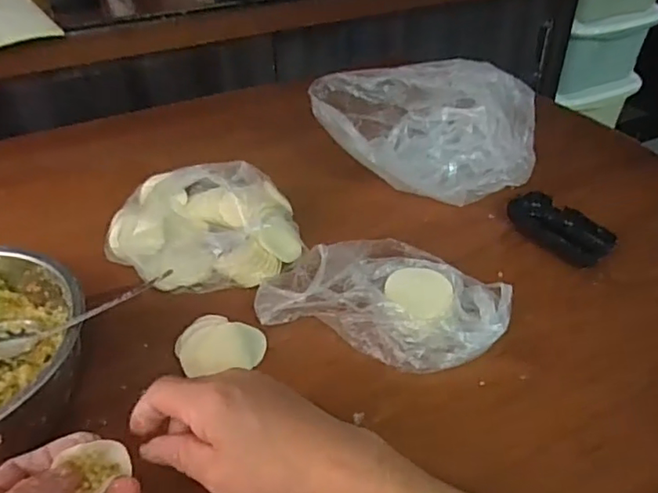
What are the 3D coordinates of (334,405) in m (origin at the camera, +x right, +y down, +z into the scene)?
(0.005, 0.123, 0.445)

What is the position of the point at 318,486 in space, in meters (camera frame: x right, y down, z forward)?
(-0.005, 0.130, 0.315)

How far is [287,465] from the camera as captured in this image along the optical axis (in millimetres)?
318

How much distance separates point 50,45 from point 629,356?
31.06 inches

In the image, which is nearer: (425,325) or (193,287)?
(425,325)

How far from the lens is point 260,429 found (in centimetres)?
32.3

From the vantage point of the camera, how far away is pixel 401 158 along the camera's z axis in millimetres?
664

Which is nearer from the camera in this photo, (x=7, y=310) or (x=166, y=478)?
(x=166, y=478)

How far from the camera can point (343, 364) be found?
1.555ft

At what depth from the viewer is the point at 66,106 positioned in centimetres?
89.5

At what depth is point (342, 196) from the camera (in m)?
0.71

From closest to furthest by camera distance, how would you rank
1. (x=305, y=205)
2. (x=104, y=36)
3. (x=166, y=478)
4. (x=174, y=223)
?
1. (x=166, y=478)
2. (x=174, y=223)
3. (x=305, y=205)
4. (x=104, y=36)

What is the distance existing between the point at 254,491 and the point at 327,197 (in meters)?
0.44

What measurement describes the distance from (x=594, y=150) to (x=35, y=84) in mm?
772

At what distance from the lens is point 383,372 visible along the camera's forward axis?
46.3cm

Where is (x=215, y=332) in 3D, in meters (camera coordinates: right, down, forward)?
(-0.091, 0.069, 0.475)

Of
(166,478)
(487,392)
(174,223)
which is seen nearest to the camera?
(166,478)

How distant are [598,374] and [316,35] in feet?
2.54

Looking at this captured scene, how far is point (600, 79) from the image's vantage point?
1.57m

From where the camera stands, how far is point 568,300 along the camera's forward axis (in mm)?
526

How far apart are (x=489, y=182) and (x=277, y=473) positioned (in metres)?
0.43

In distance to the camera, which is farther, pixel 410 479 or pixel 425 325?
pixel 425 325

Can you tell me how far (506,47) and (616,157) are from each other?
0.66 m
